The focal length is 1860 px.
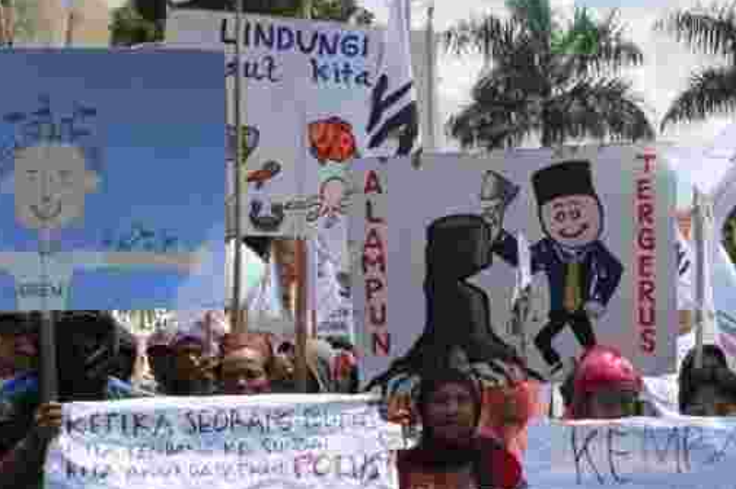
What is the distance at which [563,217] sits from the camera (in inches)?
274

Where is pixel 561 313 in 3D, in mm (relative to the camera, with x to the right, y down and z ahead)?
(723, 258, 6914)

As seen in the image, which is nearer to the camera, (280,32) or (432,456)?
(432,456)

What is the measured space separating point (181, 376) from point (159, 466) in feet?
9.94

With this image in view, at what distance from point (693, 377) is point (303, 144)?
3.89 meters

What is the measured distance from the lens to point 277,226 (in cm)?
976

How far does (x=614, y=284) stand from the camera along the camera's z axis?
6.89m

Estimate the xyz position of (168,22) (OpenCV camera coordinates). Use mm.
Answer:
(-1077, -1202, 10189)

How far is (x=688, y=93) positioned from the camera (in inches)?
1728

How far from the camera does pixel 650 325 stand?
684 cm

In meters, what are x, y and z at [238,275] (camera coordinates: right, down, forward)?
(-0.54, 0.13, 7.84)

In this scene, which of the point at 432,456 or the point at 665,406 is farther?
the point at 665,406

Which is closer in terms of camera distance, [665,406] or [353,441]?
[353,441]

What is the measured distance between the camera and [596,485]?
18.5 ft

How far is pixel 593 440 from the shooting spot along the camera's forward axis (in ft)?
18.6

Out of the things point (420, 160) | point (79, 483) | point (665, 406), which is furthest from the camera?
point (665, 406)

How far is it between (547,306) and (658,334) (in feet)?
1.39

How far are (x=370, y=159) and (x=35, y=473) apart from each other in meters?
1.78

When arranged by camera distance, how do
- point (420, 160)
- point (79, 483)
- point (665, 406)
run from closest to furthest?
point (79, 483)
point (420, 160)
point (665, 406)

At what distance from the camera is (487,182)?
274 inches

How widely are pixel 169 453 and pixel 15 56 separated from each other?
1.42 metres

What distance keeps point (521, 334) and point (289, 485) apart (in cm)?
136

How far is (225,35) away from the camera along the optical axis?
1013 cm
